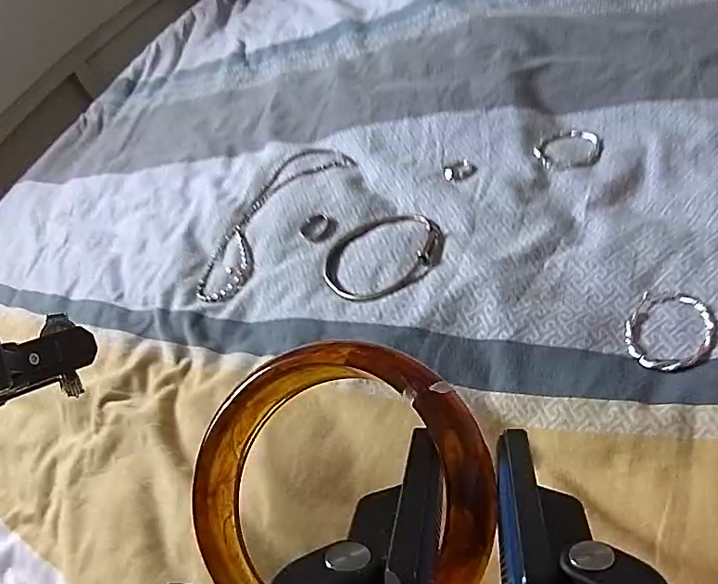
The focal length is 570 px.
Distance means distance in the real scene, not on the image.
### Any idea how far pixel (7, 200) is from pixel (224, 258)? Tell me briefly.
Looks like 646 mm.

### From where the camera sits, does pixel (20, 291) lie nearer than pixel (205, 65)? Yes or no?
yes

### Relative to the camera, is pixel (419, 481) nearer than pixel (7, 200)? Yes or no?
yes

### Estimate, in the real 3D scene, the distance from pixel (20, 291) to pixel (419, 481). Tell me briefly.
Close to 605 mm.

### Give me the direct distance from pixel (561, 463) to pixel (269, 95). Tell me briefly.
Somewhere around 509 mm.

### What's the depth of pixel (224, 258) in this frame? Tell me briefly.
Looks like 401 mm.

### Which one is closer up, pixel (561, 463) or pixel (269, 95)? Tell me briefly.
Looks like pixel (561, 463).

